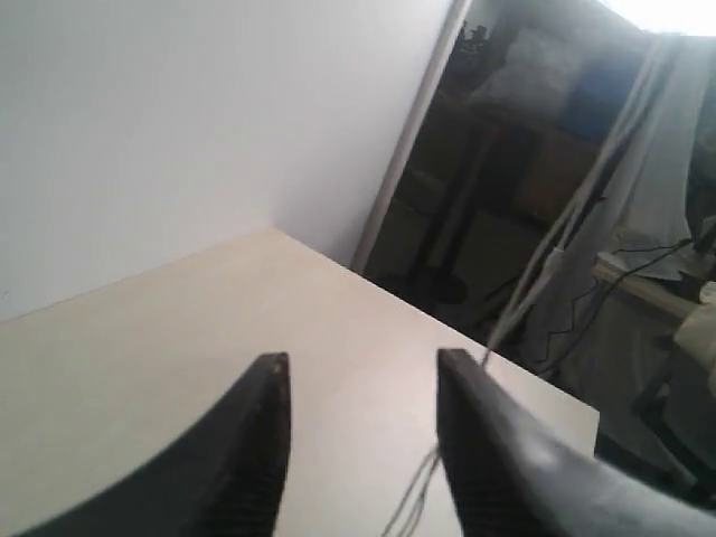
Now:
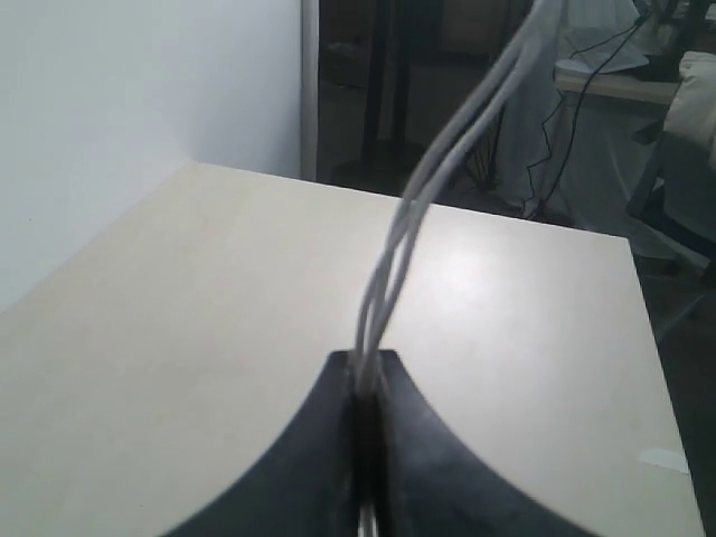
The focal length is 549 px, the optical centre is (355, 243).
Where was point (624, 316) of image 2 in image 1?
hidden
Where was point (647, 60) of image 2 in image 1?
[680, 277]
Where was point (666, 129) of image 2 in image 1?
[676, 341]
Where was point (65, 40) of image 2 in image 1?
[227, 121]
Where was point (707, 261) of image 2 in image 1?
[695, 480]
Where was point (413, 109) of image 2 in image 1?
[468, 248]
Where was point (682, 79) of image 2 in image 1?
[700, 303]
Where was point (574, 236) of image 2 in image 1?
[555, 394]
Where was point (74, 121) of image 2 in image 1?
[209, 174]
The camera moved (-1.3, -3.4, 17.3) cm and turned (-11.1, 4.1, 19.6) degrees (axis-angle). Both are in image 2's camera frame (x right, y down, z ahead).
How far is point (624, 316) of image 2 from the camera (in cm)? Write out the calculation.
In image 1: hidden, so can't triangulate
Depth by eye ≈ 65.3 cm
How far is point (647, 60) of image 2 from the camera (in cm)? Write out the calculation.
In image 1: (680, 277)
Lens distortion: small
With the camera's turn undone = (680, 277) rotated by (11.1, -4.1, -19.6) degrees = (612, 69)
Shift in x = 612 − 647 = -35 px
Pixels from centre = 612 − 355 = 257 px
Depth = (focal length × move right − pixels from centre × move ahead) / shift = (549 × (-1.3) − 257 × 17.3) / (-35) = (-713.7 − 4446.1) / (-35) = -5159.8 / (-35) = 147.4 cm
